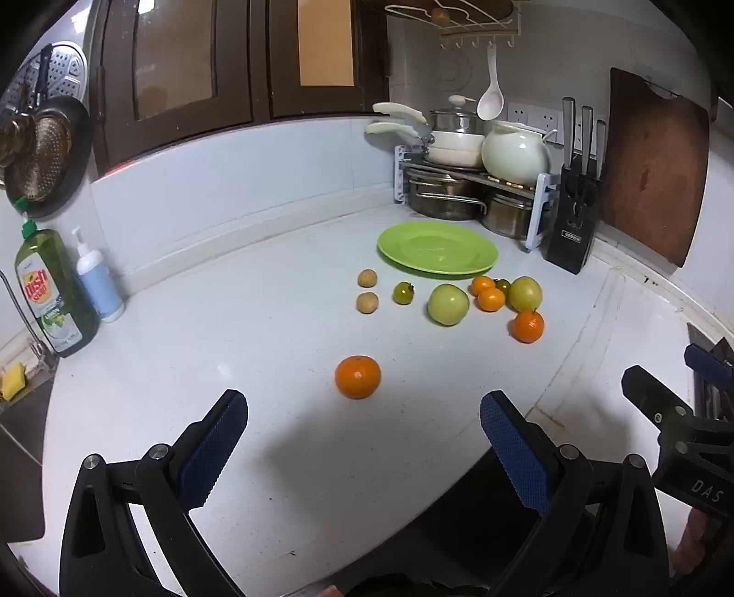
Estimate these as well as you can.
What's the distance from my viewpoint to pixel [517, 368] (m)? 0.278 m
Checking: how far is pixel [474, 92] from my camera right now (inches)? 20.6 in
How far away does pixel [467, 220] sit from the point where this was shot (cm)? 65.1 cm
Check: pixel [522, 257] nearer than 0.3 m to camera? nope
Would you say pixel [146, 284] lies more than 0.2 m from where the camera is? yep
